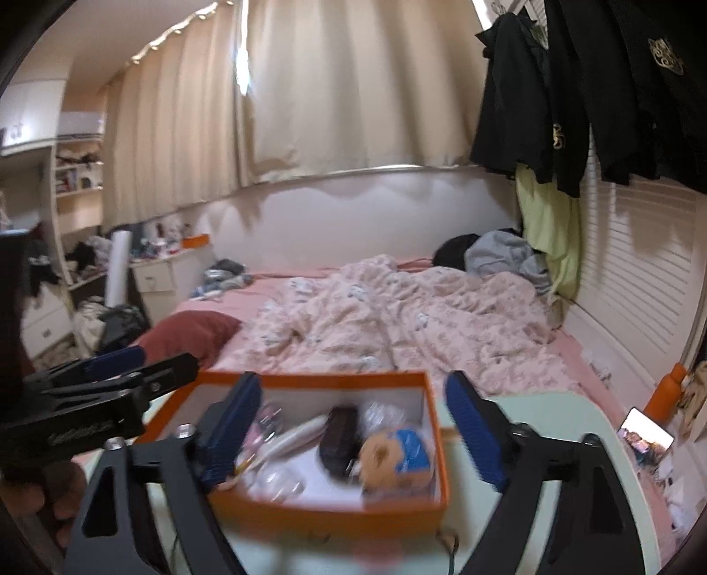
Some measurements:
Question: Less than 2.4 m from the camera: is that where point 333,252 is?
Answer: Yes

Question: depth of point 311,213
Answer: 1.47 m

Question: Between point 237,515 and point 156,221, which is at greater depth?
Answer: Point 156,221

Question: What's the range from the camera to point 250,120?
Answer: 1.27 m

Question: Which one is less deep in the scene, point 363,420 or point 486,276?
Answer: Point 363,420

